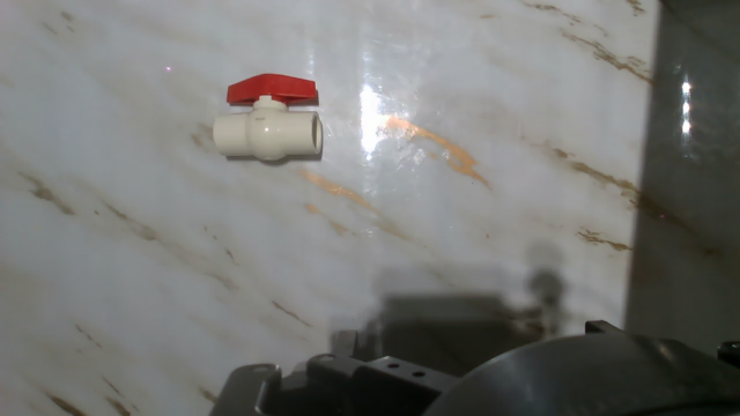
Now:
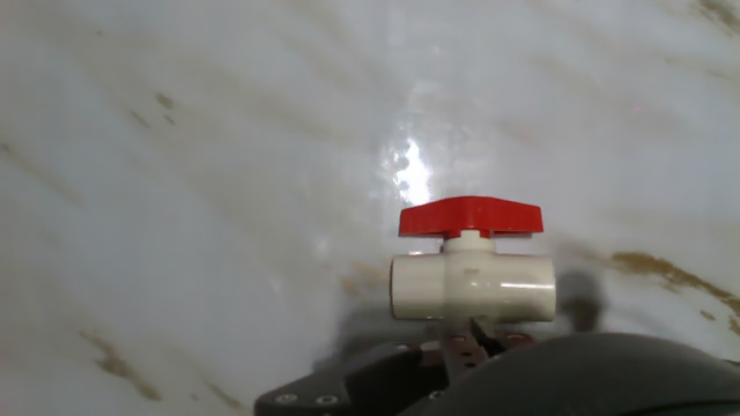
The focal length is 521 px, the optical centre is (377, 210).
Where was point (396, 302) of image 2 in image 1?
[216, 144]
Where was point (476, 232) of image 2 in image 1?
[269, 96]
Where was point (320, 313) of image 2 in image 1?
[178, 158]
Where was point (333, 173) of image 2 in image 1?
[184, 63]
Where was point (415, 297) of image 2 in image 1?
[227, 140]
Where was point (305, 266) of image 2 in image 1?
[167, 126]
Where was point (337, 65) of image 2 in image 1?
out of view
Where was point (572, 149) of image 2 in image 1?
[345, 46]
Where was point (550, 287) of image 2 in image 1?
[309, 128]
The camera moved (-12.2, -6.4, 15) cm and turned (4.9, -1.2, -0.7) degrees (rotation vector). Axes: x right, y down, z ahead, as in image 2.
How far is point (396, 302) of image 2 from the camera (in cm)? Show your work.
In image 1: (216, 144)
Lens distortion: small
Corrected for the turn = (216, 144) rotated by (-4.9, 1.2, 0.7) degrees = (230, 187)
Parallax in x = 230 - 396 = -166 px
Pixels from centre = 230 - 377 = -147 px
Depth = (focal length * move right - pixels from centre * move ahead) / parallax = (521 * (-12.2) - (-147) * 15) / (-166) = (-6356.2 - (-2205)) / (-166) = -4151.2 / (-166) = 25.0 cm
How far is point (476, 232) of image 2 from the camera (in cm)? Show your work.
In image 1: (269, 96)
Lens distortion: small
Corrected for the turn = (269, 96) rotated by (-4.9, 1.2, 0.7) degrees = (283, 141)
Parallax in x = 283 - 476 = -193 px
Pixels from centre = 283 - 377 = -94 px
Depth = (focal length * move right - pixels from centre * move ahead) / parallax = (521 * (-12.2) - (-94) * 15) / (-193) = (-6356.2 - (-1410)) / (-193) = -4946.2 / (-193) = 25.6 cm
